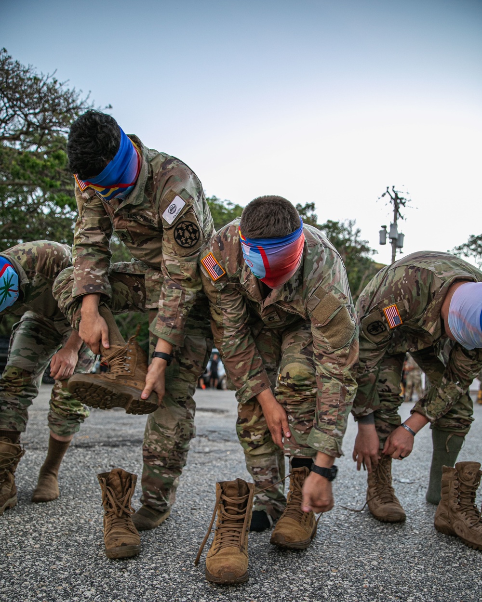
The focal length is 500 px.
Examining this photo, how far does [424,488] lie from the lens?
136 inches

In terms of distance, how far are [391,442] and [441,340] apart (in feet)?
2.06

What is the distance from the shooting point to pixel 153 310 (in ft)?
8.87

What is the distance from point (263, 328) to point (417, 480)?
6.35ft

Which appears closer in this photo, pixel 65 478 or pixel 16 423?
pixel 16 423

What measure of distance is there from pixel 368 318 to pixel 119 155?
1.51 meters

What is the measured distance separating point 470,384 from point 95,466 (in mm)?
2666

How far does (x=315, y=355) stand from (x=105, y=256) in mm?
1257

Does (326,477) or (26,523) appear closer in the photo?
(326,477)

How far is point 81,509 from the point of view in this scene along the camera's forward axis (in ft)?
8.90

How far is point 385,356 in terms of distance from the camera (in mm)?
3039

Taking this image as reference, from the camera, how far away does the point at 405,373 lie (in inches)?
663

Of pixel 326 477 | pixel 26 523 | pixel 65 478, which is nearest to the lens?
pixel 326 477

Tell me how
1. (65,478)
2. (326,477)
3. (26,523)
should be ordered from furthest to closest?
(65,478) → (26,523) → (326,477)

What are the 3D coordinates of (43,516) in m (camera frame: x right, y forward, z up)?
(-1.01, 2.54, -1.10)

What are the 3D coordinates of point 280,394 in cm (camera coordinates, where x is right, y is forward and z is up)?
(19, 243, -46)

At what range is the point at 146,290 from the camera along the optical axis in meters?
2.79

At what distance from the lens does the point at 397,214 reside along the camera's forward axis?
526 inches

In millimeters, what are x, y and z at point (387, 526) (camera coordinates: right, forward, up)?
(778, 2637, -1194)

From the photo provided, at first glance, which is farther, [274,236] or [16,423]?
[16,423]

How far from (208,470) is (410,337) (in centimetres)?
188

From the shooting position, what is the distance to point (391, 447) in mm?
2756

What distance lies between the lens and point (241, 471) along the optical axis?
3.77 metres
